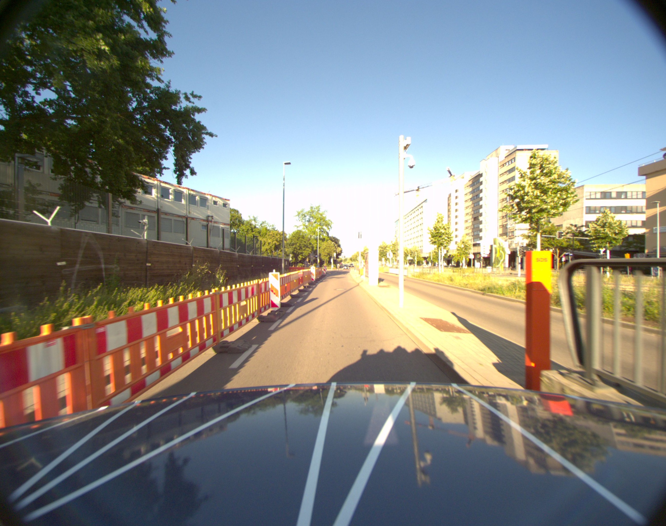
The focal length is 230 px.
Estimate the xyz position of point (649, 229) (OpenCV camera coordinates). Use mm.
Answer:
(43189, -4982, 32020)

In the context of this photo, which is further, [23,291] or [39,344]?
[23,291]

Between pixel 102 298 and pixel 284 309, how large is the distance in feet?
15.4

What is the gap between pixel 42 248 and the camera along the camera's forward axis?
5086 millimetres

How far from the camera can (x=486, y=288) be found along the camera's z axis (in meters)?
11.1

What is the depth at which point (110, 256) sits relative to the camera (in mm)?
6649

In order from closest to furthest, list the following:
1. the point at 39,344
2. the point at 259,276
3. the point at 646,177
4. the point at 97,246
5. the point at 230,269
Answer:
the point at 39,344, the point at 97,246, the point at 230,269, the point at 259,276, the point at 646,177

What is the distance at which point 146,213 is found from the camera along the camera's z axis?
19483mm

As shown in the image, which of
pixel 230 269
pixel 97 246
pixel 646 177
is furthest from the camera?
pixel 646 177

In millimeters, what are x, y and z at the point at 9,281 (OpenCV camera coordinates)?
(-6344, 300, 4570)

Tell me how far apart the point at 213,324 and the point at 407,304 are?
20.7 ft

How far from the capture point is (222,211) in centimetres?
2577

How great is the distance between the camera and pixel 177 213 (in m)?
21.7

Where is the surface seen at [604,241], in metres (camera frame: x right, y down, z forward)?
(22.80, -2.07, 19.71)

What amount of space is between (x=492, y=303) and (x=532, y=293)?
780 cm

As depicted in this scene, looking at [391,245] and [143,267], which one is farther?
[391,245]

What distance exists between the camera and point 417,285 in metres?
15.9

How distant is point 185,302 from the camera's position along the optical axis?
302 inches

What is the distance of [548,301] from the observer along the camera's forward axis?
252 centimetres

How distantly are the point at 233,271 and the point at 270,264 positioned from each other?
7.48m

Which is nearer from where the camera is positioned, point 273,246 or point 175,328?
point 175,328

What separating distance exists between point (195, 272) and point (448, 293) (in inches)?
462

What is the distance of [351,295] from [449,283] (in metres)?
7.25
